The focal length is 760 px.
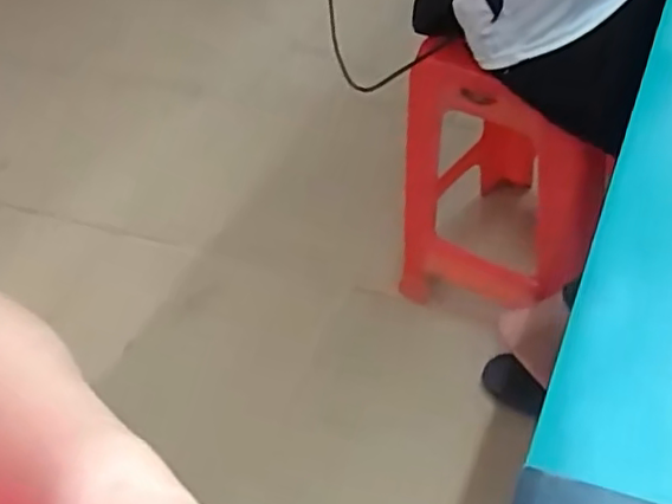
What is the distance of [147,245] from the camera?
154.1cm

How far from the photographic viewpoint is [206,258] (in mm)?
1476

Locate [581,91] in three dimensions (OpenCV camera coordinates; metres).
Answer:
(0.289, -0.189, 0.852)

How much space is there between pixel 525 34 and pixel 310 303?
742 mm

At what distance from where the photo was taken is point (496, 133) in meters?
1.368

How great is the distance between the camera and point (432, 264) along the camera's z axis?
4.057 feet

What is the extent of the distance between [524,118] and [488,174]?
590mm

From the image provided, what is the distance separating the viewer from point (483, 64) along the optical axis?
92.7 centimetres

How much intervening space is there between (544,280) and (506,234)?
496 mm

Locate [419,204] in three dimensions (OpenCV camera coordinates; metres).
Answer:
(0.135, -0.077, 1.195)

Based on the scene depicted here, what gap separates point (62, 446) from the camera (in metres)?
0.215

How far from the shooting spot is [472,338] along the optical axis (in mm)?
1206

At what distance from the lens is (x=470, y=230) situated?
1.622 metres

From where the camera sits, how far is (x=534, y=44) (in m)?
0.833

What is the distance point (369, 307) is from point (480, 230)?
1.231ft

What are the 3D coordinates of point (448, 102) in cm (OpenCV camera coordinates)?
(15.7, -20.7, 102.3)

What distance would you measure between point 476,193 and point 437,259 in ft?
1.332
